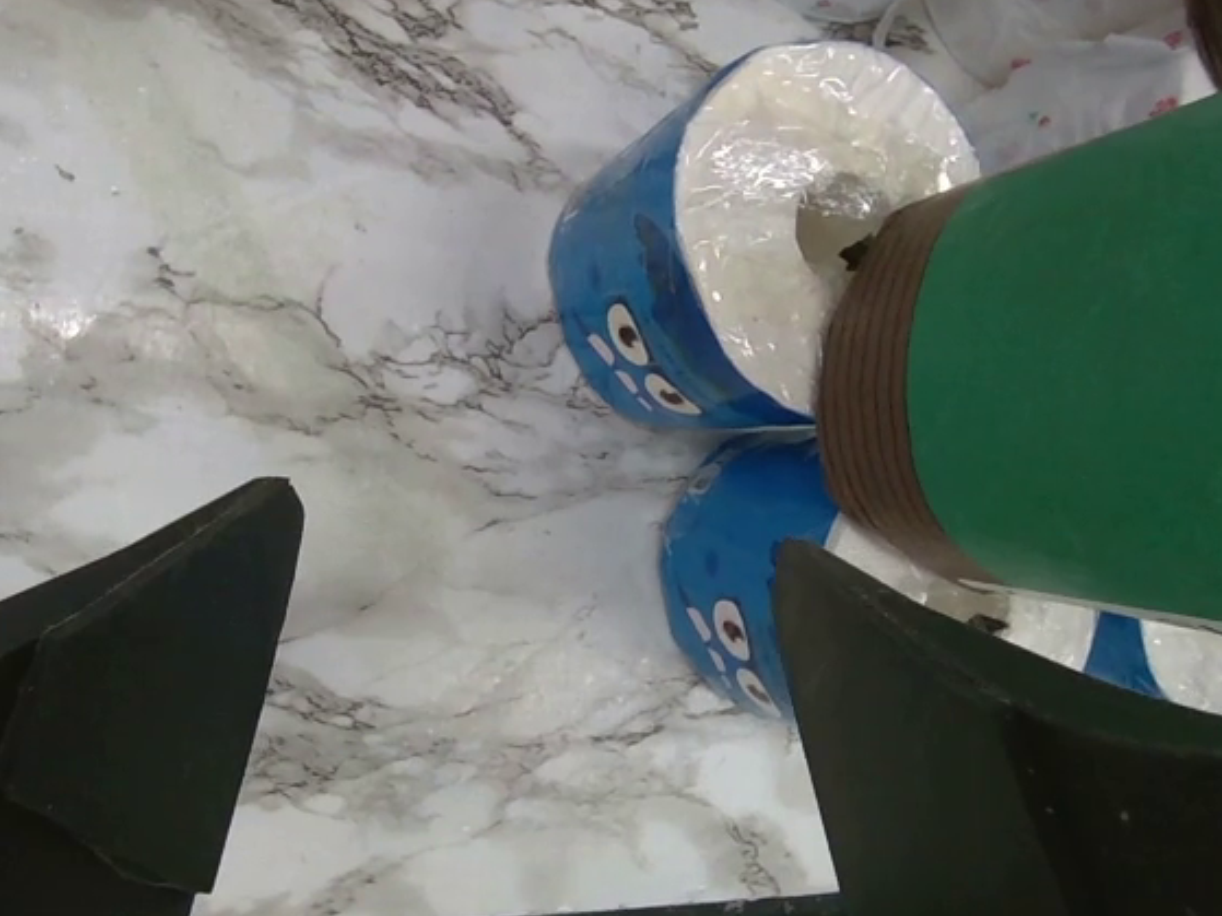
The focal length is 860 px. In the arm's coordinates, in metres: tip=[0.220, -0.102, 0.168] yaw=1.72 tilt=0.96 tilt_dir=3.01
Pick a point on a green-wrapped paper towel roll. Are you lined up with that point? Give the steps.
Green-wrapped paper towel roll: at (1032, 412)
Spot straight below the gripper: (370, 521)
Error right in the picture ≈ 0.108 m
Error up in the picture ≈ 0.028 m
Picture right, in the arm's axes = (cos(yaw), sin(yaw)) = (cos(1.72), sin(1.72)) = (-0.149, 0.989)
Picture up, in the arm's axes = (-sin(yaw), cos(yaw)) = (-0.989, -0.149)
Move = error right * picture right + error up * picture up = 0.108 * (-0.149, 0.989) + 0.028 * (-0.989, -0.149) = (-0.044, 0.103) m
Target = tip + move = (0.220, -0.102) + (-0.044, 0.103) = (0.176, 0.001) m
Length of the move = sqrt((-0.044)^2 + 0.103^2) = 0.112 m
Lined up (within 0.02 m)? 0.112 >= 0.02, so no
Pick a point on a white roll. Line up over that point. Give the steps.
White roll: at (823, 136)
Spot straight below the gripper: (370, 521)
Error right in the picture ≈ 0.106 m
Error up in the picture ≈ 0.109 m
Picture right, in the arm's axes = (cos(yaw), sin(yaw)) = (cos(1.72), sin(1.72)) = (-0.149, 0.989)
Picture up, in the arm's axes = (-sin(yaw), cos(yaw)) = (-0.989, -0.149)
Move = error right * picture right + error up * picture up = 0.106 * (-0.149, 0.989) + 0.109 * (-0.989, -0.149) = (-0.124, 0.089) m
Target = tip + move = (0.220, -0.102) + (-0.124, 0.089) = (0.096, -0.013) m
Length of the move = sqrt((-0.124)^2 + 0.089^2) = 0.153 m
Lined up to begin with (within 0.02 m)? 0.153 >= 0.02, so no
